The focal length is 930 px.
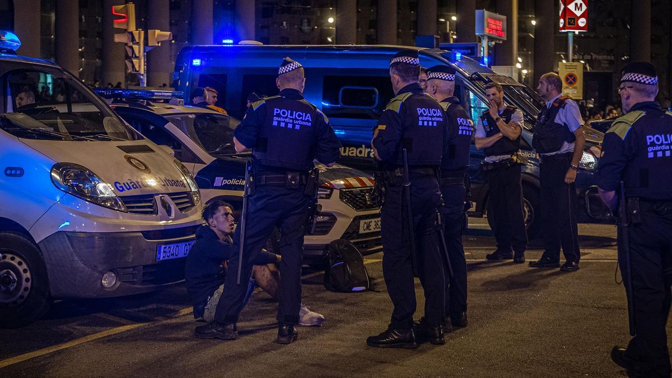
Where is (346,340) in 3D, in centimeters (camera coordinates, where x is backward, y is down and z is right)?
(-641, 104, 7)

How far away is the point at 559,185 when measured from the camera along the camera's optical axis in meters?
9.45

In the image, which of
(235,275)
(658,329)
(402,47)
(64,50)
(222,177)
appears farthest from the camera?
(64,50)

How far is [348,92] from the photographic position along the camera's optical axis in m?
12.0

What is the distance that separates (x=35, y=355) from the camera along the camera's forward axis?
19.5 feet

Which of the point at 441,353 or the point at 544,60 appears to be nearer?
the point at 441,353

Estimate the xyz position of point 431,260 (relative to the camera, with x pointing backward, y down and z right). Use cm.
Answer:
(-641, 49, 66)

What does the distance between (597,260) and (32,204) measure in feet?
20.2

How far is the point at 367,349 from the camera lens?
242 inches

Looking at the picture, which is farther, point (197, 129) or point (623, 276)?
point (197, 129)

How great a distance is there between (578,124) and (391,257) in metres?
3.75

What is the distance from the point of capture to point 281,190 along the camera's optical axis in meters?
6.29

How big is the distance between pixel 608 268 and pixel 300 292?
174 inches

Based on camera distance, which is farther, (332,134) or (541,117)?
(541,117)

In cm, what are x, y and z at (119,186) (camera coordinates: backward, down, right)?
(-688, -2, -160)

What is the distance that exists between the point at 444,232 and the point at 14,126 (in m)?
3.35

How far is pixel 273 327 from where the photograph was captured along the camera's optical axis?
6805mm

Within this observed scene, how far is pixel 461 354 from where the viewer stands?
19.9 feet

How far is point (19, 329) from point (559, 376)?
3.80m

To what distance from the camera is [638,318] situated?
17.6ft

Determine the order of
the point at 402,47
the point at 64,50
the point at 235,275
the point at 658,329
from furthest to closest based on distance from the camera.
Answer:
the point at 64,50 > the point at 402,47 > the point at 235,275 > the point at 658,329

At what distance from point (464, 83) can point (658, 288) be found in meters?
6.42

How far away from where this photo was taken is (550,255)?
967cm
